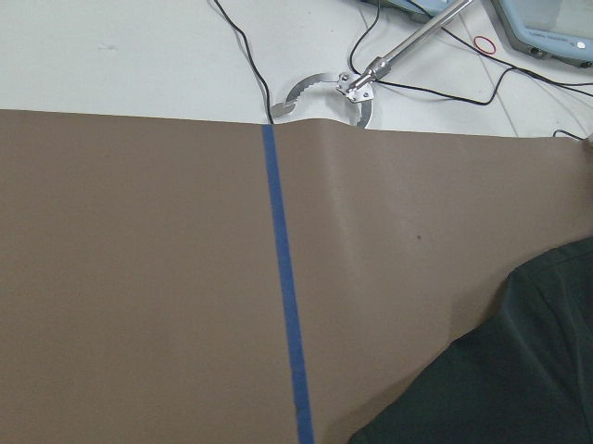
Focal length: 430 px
| the surface at (274,376) distance from lens | 28.3 cm |
| the surface at (404,128) depth estimate | 58.5 cm |
| front-most of the surface at (124,142), the surface at (334,42) | the surface at (124,142) |
| viewer distance to the surface at (581,389) | 33.1 cm |
| the surface at (321,321) distance from lens | 30.9 cm |
| the surface at (84,382) range from camera | 25.4 cm |
